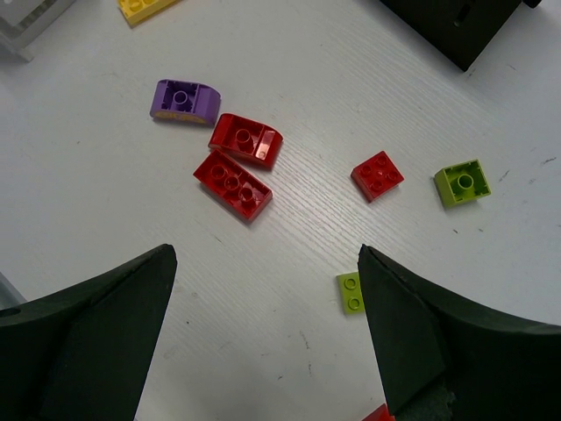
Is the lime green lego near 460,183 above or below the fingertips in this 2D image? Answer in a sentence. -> In the 2D image, the lime green lego near 460,183 is above the fingertips.
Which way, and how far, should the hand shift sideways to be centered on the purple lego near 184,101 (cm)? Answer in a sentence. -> The TCP must translate sideways to align with the purple lego near 184,101, by 8.7 cm to the left.
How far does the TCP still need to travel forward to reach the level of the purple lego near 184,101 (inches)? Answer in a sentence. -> Along the tool axis, the purple lego near 184,101 sits beyond the tool tip by 8.2 in.
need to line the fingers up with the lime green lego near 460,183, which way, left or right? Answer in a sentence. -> Relative to the end effector, the lime green lego near 460,183 falls on the right.
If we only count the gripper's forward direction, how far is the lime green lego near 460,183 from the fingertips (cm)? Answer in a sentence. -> In the pointing direction, the distance still to close between the jaws and the lime green lego near 460,183 is 13.0 cm.
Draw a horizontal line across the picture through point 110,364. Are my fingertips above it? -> Yes.
